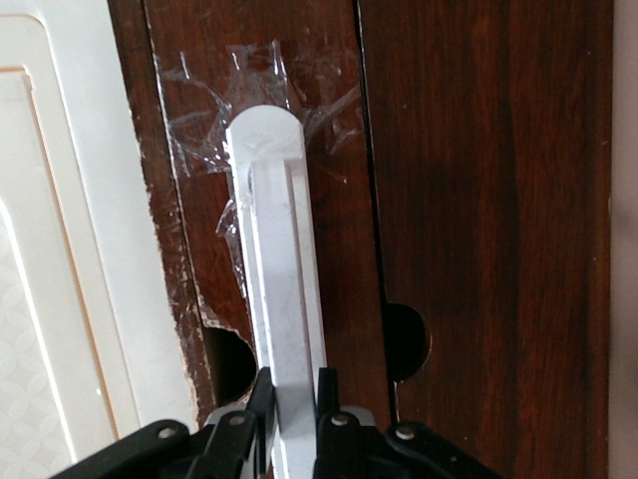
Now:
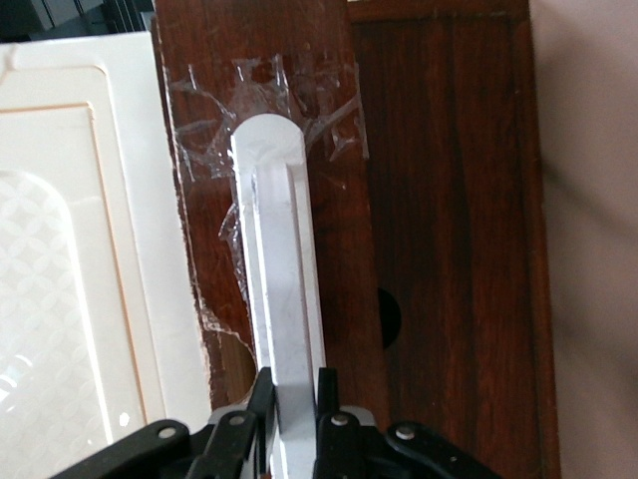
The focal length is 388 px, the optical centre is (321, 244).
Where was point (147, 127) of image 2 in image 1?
[105, 100]
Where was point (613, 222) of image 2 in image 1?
out of view
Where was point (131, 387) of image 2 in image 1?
[102, 422]
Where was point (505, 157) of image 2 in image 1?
[568, 139]
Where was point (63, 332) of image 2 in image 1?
[13, 360]
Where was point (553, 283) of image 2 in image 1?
[617, 297]
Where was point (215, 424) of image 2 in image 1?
on the gripper
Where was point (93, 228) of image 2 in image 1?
[43, 232]
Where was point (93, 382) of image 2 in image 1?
[55, 417]
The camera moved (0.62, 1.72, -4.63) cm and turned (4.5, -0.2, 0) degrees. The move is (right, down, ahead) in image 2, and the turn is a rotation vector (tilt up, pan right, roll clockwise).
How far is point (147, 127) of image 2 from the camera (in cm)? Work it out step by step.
In image 1: (105, 100)
Lens distortion: small
Without the rotation = (105, 100) rotated by (-4.5, 0.2, 0) degrees = (112, 134)
Parallax in x = 112 − 147 = -35 px
Pixels from centre = 112 − 321 = -209 px
Depth = (focal length × move right − pixels from centre × move ahead) ÷ parallax = (388 × 0.62 − (-209) × (-4.63)) ÷ (-35) = (240.56 − 967.67) ÷ (-35) = -727.11 ÷ (-35) = 20.8 cm
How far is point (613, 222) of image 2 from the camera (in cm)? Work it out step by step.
In image 1: out of view, so can't triangulate
Estimated depth ≈ 18.6 cm
